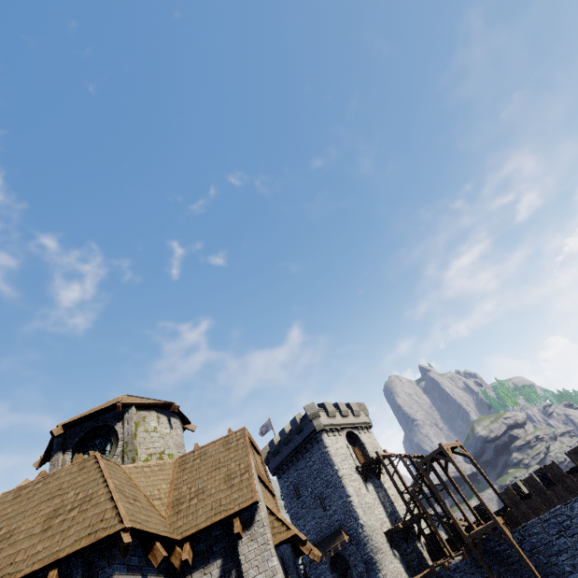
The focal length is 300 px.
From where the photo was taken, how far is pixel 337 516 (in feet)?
98.7

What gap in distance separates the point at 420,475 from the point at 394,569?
840cm

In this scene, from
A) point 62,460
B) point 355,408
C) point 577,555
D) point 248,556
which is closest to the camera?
point 248,556

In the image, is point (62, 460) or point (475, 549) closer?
point (62, 460)

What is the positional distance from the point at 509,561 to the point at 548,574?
2.36 m

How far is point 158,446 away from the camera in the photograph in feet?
41.6

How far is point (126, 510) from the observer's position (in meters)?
7.43

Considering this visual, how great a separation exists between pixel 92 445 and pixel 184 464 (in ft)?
14.0

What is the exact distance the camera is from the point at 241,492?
954cm

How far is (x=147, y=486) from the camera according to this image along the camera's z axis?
1050 centimetres

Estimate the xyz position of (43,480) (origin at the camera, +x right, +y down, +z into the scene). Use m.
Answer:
(-7.84, 6.28, 9.35)

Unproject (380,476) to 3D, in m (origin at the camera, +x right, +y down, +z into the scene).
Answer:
(10.40, 22.01, 33.85)

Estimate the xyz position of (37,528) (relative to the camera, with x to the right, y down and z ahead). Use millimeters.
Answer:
(-6325, 6179, 7360)

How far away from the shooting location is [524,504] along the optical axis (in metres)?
22.8

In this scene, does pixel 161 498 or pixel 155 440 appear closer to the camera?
pixel 161 498

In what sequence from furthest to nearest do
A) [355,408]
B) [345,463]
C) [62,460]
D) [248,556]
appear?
1. [355,408]
2. [345,463]
3. [62,460]
4. [248,556]

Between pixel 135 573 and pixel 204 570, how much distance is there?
2.25 metres

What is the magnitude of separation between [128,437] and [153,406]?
68.4 inches

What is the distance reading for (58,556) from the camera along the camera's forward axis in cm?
632

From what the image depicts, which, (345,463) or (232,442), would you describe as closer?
(232,442)

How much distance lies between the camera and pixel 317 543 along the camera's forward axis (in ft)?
102

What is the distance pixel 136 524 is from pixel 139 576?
1334 millimetres

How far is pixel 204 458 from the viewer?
11.7 meters
